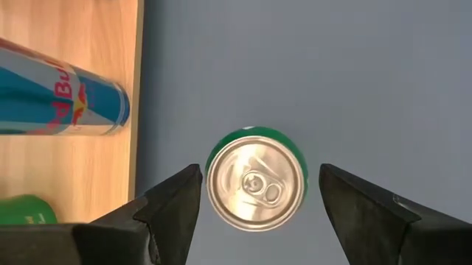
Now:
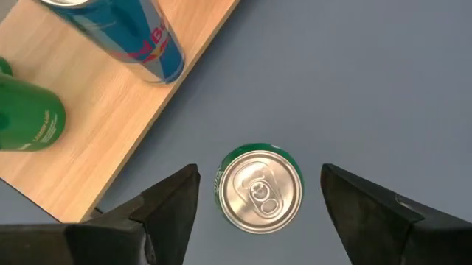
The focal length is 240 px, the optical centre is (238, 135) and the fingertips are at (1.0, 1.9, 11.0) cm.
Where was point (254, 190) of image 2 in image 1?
[249, 183]
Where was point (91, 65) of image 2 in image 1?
[46, 150]
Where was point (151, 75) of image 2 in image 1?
[99, 127]
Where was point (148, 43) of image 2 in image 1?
[61, 103]
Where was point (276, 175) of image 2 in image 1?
[271, 161]
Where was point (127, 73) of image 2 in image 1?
[83, 139]
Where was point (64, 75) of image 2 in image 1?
[28, 171]
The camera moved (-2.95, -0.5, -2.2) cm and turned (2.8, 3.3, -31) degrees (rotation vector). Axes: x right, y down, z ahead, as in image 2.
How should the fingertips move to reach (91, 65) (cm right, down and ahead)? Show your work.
In image 1: (46, 150)
Lens distortion: small
With the camera's turn undone = (46, 150) rotated by (-2.8, -3.3, 31) degrees = (42, 53)
Disparity in x = 42 − 91 = -49 px
Pixels from centre = 42 − 238 = -196 px
Depth = (focal length × move right − pixels from centre × move ahead) / disparity = (240 × (-2.95) − (-196) × (-2.2)) / (-49) = (-708 − 431.2) / (-49) = -1139.2 / (-49) = 23.2 cm
Right of the camera ≈ -14.4 cm
Down from the camera ≈ -6.9 cm
Offset = (right, down, depth) − fingertips = (-14.4, -6.9, 23.2) − (1.0, 1.9, 11.0) = (-15.4, -8.8, 12.2) cm
Between the fingers? no
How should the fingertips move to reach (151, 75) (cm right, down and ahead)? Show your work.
In image 1: (99, 127)
Lens distortion: small
With the camera's turn undone = (99, 127) rotated by (-2.8, -3.3, 31) degrees = (104, 62)
Disparity in x = 104 − 151 = -47 px
Pixels from centre = 104 − 238 = -134 px
Depth = (focal length × move right − pixels from centre × move ahead) / disparity = (240 × (-2.95) − (-134) × (-2.2)) / (-47) = (-708 − 294.8) / (-47) = -1002.8 / (-47) = 21.3 cm
Right of the camera = (x − centre x) × depth / focal length = (151 − 238) × 21.3 / 240 = -7.7 cm
Down from the camera = (y − centre y) × depth / focal length = (75 − 135) × 21.3 / 240 = -5.3 cm
Offset = (right, down, depth) − fingertips = (-7.7, -5.3, 21.3) − (1.0, 1.9, 11.0) = (-8.7, -7.2, 10.3) cm
Between the fingers? no
